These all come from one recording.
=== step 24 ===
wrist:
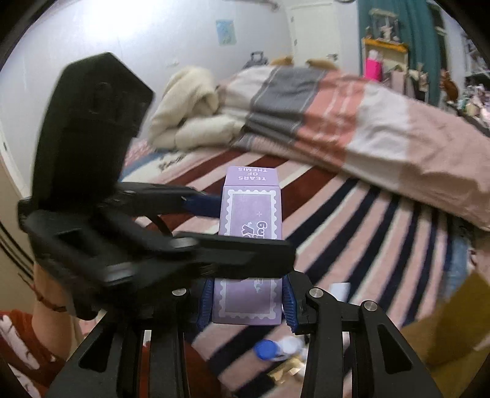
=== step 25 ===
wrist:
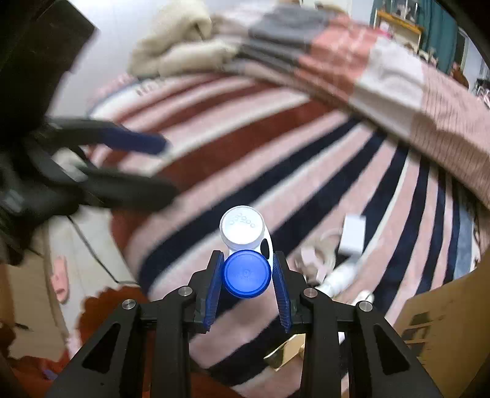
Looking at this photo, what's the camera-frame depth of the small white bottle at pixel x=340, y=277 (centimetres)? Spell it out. sixteen centimetres
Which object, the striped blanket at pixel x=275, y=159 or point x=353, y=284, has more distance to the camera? the striped blanket at pixel x=275, y=159
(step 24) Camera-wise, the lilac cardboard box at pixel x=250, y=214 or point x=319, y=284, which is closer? the lilac cardboard box at pixel x=250, y=214
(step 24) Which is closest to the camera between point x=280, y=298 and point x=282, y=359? point x=280, y=298
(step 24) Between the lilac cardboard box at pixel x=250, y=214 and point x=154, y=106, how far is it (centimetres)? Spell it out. two hundred twenty-eight centimetres
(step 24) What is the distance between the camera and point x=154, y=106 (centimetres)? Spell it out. one hundred seventy-six centimetres
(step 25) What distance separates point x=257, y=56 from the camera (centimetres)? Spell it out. forty-two centimetres
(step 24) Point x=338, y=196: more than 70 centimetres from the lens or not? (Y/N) N
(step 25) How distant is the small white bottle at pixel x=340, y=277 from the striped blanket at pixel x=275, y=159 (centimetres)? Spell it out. eighteen centimetres
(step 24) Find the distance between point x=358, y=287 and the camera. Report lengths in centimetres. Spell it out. twenty-six centimetres
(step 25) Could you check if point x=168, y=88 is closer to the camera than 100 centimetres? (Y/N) Y
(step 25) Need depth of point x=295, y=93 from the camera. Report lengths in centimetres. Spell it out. forty-one centimetres
